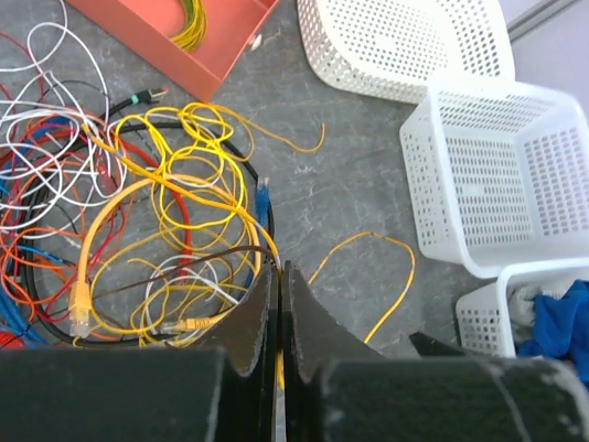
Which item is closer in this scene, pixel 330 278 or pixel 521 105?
pixel 330 278

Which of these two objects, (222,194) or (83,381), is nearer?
(83,381)

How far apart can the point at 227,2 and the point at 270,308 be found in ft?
1.75

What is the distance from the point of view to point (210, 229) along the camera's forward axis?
46.3 cm

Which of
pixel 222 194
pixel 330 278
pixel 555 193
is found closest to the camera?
pixel 222 194

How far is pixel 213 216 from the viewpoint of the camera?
0.47 m

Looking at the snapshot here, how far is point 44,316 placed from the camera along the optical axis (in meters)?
0.36

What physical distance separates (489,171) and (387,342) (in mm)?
348

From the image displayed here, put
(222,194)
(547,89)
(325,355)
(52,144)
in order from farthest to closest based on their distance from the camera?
1. (547,89)
2. (222,194)
3. (52,144)
4. (325,355)

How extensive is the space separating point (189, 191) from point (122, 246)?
90mm

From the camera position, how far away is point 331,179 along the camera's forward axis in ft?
1.83

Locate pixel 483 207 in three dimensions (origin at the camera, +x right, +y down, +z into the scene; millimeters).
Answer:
(296, -21, 679)

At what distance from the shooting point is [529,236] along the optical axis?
72.2cm

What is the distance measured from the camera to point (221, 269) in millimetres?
458

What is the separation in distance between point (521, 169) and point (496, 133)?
80 mm

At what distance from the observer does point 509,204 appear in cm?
71.3

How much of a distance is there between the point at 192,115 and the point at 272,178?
117 mm

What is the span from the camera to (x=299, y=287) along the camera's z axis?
11.6cm

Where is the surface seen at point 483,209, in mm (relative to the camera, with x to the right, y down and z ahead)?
(295, -17, 678)

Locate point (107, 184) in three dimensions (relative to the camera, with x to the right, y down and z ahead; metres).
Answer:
(-0.184, -0.036, 0.419)

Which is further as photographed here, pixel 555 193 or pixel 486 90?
pixel 555 193

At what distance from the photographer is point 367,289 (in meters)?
0.55

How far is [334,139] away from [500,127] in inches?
12.68
